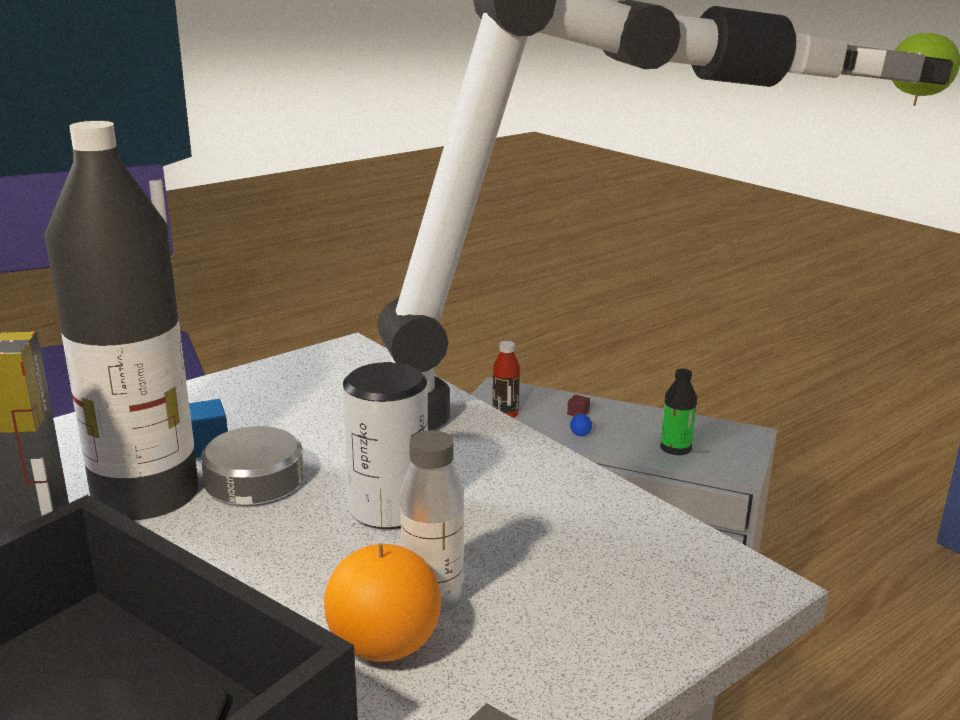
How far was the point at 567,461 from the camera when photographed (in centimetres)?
90.8

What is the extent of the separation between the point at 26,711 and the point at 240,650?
0.130 m

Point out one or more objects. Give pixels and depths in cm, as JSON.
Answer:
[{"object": "can", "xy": [381, 437], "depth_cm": 76.6}]

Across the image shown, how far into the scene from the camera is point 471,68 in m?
0.857

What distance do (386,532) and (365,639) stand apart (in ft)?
0.577

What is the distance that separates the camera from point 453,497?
0.678m

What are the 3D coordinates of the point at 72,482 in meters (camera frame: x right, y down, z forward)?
(-0.354, 0.106, 0.866)

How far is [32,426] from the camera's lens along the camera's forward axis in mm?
676

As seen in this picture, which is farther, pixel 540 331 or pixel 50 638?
pixel 540 331

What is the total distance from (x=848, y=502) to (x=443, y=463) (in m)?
2.131

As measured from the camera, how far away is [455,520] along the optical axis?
0.685 meters

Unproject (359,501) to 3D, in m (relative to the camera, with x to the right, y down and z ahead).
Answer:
(-0.096, 0.113, 0.799)

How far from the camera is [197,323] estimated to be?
3597mm

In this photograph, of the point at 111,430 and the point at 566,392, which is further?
the point at 566,392

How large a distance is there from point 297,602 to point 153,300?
25.1 cm

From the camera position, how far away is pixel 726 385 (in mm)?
3172

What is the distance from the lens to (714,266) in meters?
4.245

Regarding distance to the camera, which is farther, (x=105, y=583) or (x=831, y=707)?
(x=831, y=707)
